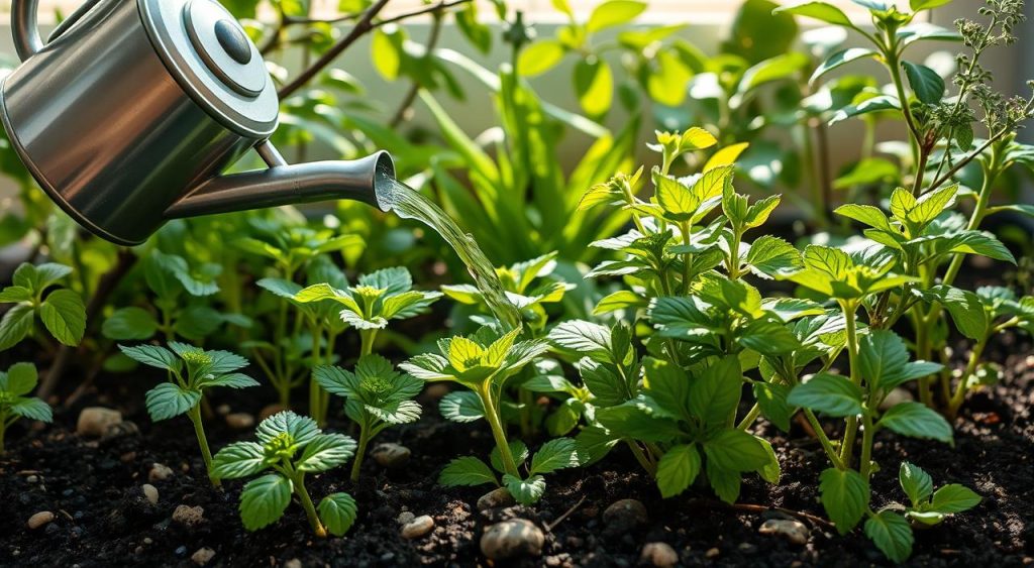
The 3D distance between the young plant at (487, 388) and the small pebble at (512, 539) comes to 8 cm.
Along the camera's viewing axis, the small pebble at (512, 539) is 72 cm out.
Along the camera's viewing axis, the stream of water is 85 cm out.
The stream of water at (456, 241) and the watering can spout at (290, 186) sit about 12 cm from each other.
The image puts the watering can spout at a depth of 77 cm.
